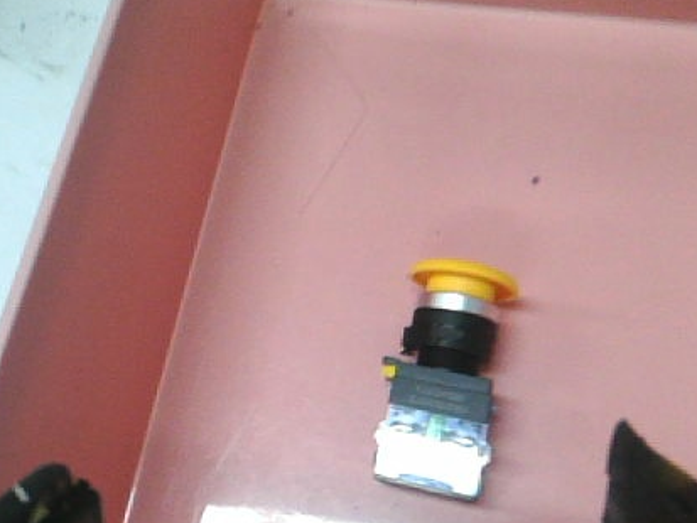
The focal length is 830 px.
Input: Find the distance between point column 476, row 329 and the camera. Roughly is fine. Tell me briefly.
Output: 0.27m, roughly.
Input: Quick one: depth of point column 437, row 93? Roughly is fine. Tell me briefly.
Output: 0.34m, roughly.
Input: Along the optical axis, what's the offset from the button near column 444, row 385 to point column 507, row 97? Roughly is fine. Answer in a sentence.
Output: Point column 507, row 97 is farther by 0.07m.
Input: Check if point column 39, row 287 is closer to camera than the pink bin near column 183, row 193.
Output: Yep.
Input: Quick one: depth of point column 616, row 225? Roughly is fine. Tell me briefly.
Output: 0.31m from the camera.
Input: Please tell me the depth of point column 675, row 150 as seen from the camera. Roughly is fine. Tell me briefly.
Output: Around 0.32m.
Input: Determine the distance from the button near column 444, row 385 to the pink bin near column 183, row 193. Roughly is fine. Tell me briefly.
Output: approx 0.12m
Input: For this image, determine the depth of point column 44, row 490. Roughly is fine. Tell me briefly.
Output: 0.10m, roughly.
